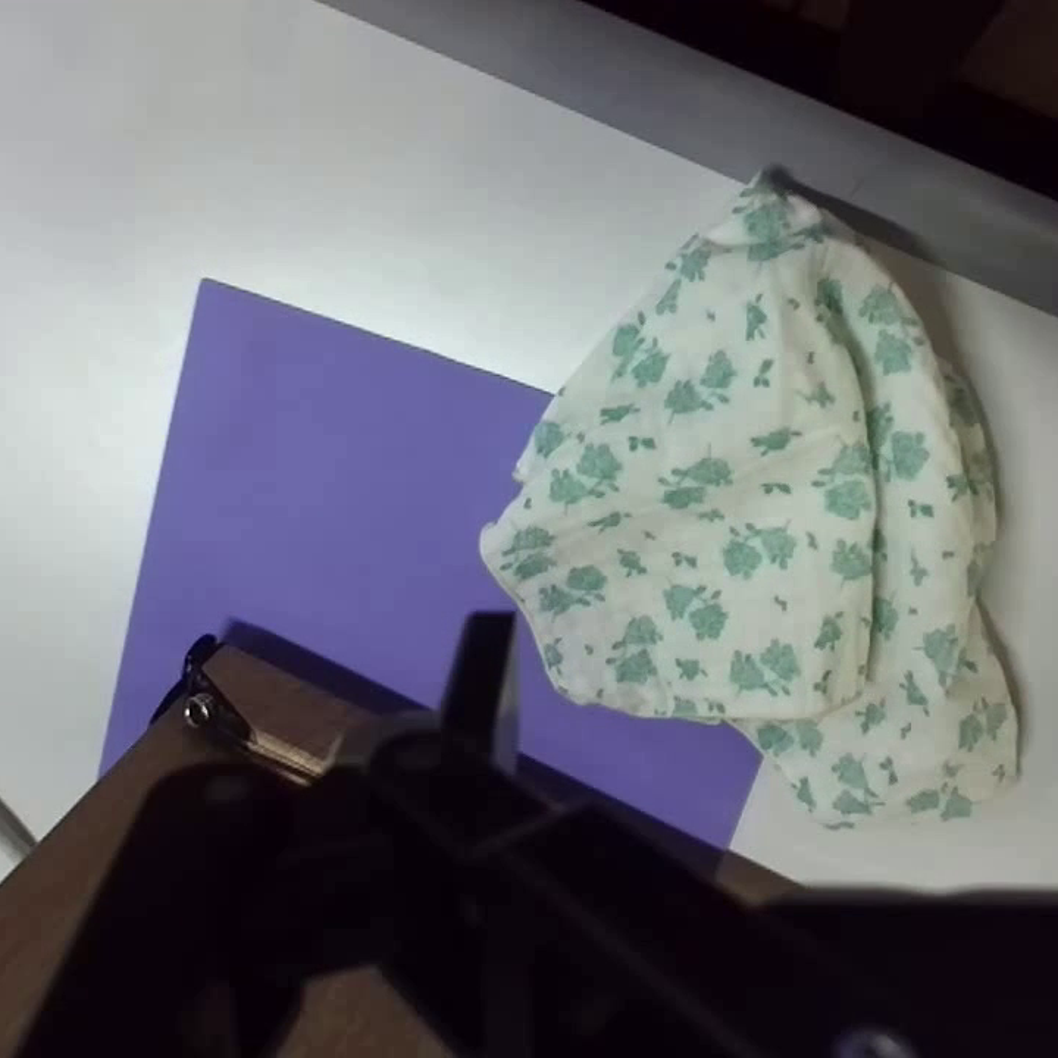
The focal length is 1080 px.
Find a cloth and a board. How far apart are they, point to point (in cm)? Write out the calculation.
Cloth: at (723, 513), depth ≈ 36.7 cm
Board: at (31, 910), depth ≈ 34.0 cm
Offset in the image plane ≈ 25.4 cm
Depth offset = 36.7 - 34.0 = 2.7 cm
Straight-line distance = √(offset in the image plane² + depth offset²) = √(25.4² + 2.7²) = 25.5 cm
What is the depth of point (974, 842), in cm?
41.4
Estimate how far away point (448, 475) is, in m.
0.411
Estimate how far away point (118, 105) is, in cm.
39.9
